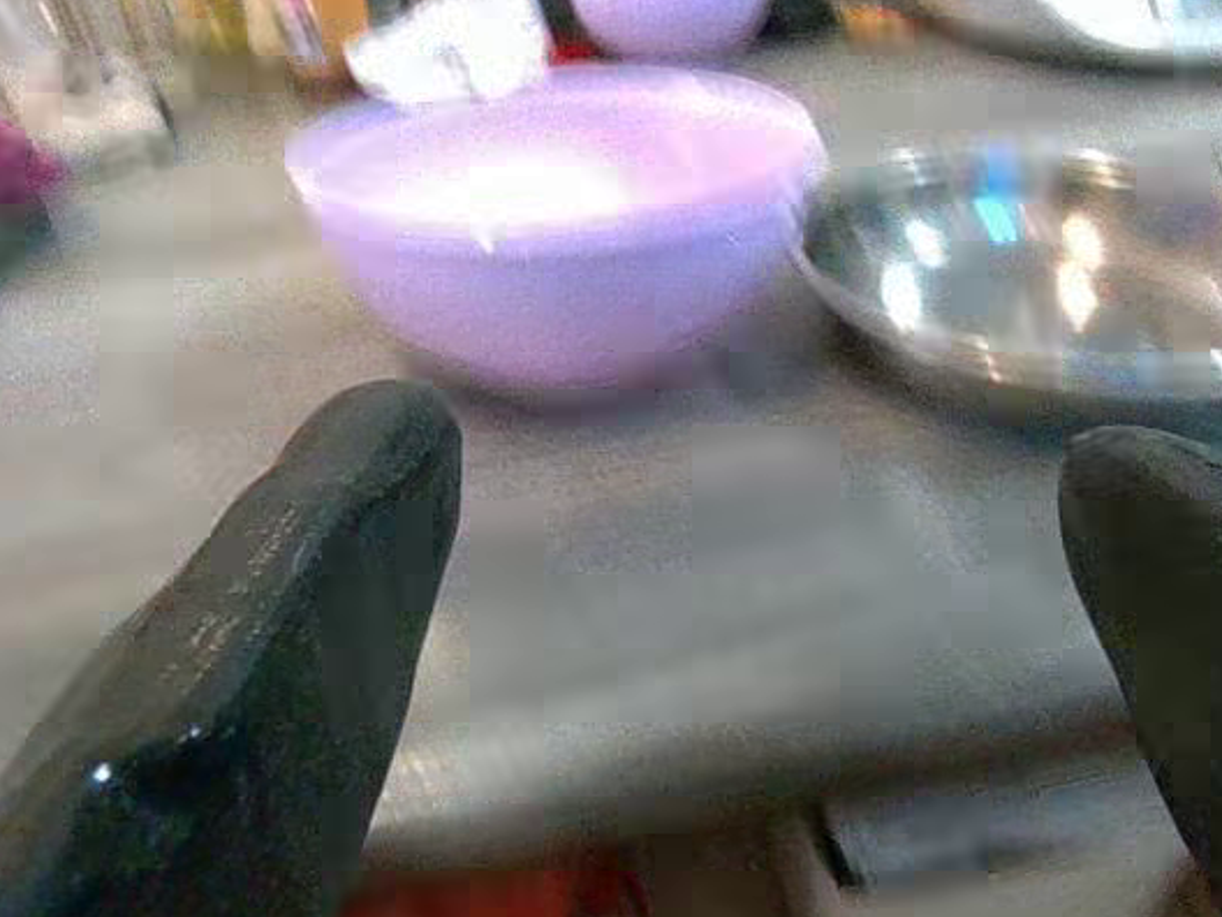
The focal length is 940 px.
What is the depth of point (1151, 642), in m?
0.084
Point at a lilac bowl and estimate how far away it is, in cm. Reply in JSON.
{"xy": [556, 237], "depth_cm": 20.8}
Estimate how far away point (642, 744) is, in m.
0.176
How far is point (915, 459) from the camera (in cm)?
23.9
